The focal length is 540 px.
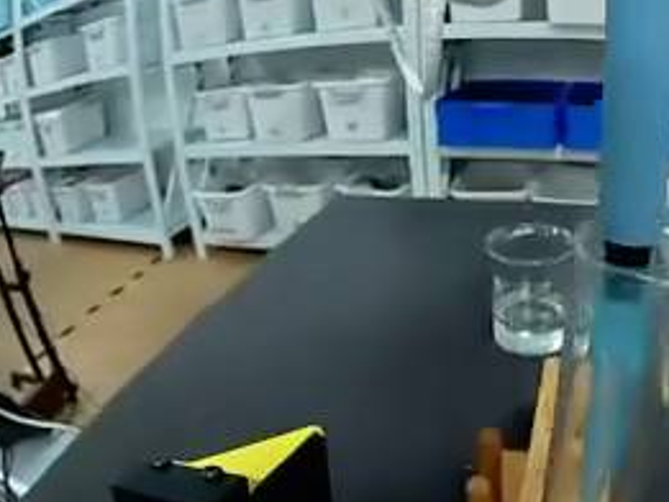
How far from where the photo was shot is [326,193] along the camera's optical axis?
7.221 feet

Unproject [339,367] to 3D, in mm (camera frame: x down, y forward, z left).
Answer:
(88, 409, -1)

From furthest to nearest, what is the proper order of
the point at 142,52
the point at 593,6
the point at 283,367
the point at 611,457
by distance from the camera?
the point at 142,52
the point at 593,6
the point at 283,367
the point at 611,457

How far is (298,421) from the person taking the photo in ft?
1.185

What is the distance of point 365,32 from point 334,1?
17.5 centimetres

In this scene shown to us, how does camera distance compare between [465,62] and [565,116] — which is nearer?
[565,116]

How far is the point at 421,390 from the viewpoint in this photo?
36.7 cm

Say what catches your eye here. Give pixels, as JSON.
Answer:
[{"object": "test tube", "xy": [606, 421]}]

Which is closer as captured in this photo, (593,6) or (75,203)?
(593,6)

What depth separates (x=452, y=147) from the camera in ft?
5.841

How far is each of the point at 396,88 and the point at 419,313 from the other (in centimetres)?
160.2

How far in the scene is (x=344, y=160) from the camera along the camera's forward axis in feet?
7.917

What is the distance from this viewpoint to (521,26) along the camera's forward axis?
5.127 feet

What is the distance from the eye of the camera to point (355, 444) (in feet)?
1.084

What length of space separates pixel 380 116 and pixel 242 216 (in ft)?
2.570

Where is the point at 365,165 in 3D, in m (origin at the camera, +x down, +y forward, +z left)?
(-0.374, 2.363, -0.128)

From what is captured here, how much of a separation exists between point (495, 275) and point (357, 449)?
0.507 ft

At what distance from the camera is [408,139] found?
6.375 feet
